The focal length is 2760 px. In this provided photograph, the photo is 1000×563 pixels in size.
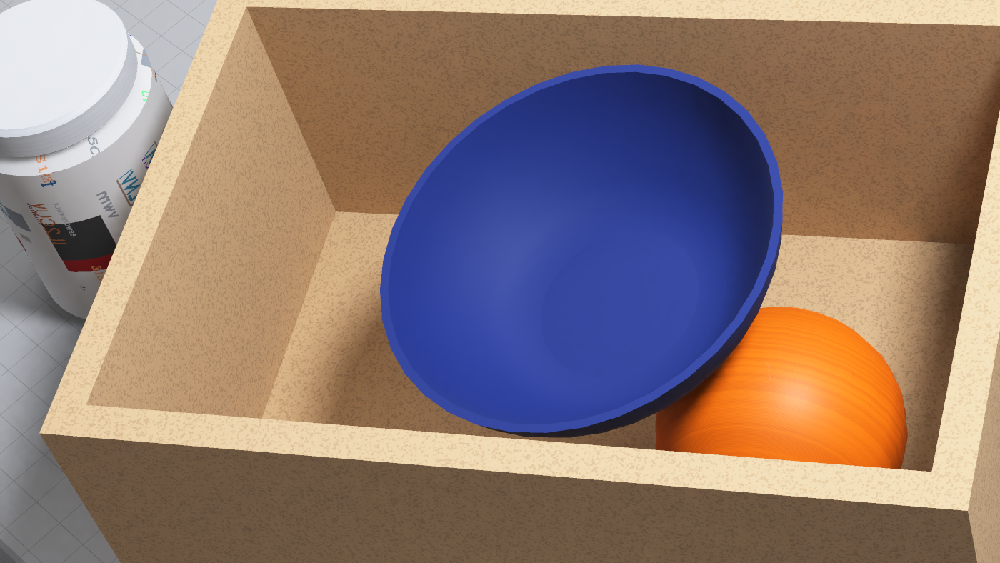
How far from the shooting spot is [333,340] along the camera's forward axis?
40.91 inches

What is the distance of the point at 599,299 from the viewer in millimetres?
926

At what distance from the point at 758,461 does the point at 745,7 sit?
18.6 centimetres

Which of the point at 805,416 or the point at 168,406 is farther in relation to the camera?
the point at 168,406

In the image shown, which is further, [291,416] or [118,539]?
[291,416]

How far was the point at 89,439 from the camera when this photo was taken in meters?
0.884

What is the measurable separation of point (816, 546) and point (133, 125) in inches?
12.61

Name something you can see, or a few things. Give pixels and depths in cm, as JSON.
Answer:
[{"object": "bowl", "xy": [583, 252], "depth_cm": 93.9}]

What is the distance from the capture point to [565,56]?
3.179 feet

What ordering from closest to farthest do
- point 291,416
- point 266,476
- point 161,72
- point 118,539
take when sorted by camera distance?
point 266,476, point 118,539, point 291,416, point 161,72

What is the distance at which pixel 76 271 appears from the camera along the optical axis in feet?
3.423

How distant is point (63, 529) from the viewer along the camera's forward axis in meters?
1.017

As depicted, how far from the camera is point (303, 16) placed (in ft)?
3.239

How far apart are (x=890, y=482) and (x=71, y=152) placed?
348 mm

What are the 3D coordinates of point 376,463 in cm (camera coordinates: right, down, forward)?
(-3.8, 5.6, 85.2)

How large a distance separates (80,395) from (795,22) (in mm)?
268

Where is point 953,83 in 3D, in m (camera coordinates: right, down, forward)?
(0.153, -0.067, 0.930)

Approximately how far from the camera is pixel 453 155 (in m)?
0.934
